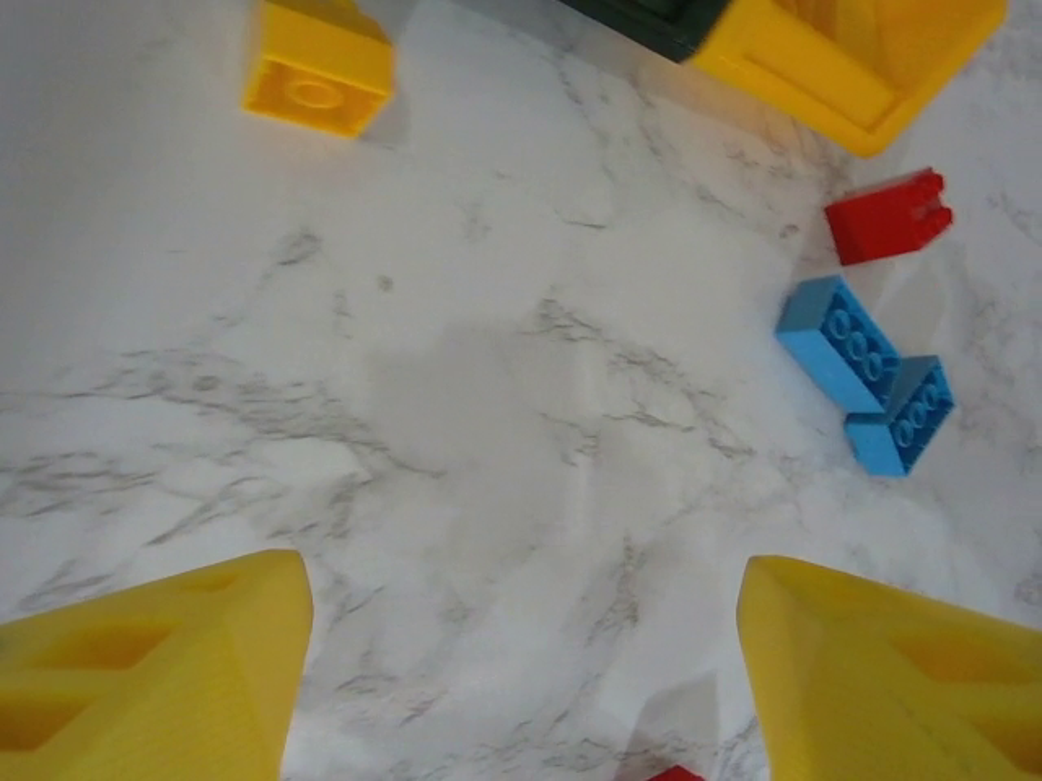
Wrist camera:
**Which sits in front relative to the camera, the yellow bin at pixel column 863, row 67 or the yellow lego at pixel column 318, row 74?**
the yellow lego

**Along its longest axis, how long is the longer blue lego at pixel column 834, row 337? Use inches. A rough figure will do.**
3in

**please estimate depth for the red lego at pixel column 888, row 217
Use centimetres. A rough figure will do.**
29cm

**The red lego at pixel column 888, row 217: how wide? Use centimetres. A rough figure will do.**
3cm

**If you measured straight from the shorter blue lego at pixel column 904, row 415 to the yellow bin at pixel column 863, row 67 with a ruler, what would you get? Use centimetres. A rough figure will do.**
16cm

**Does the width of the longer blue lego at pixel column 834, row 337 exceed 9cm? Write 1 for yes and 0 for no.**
0

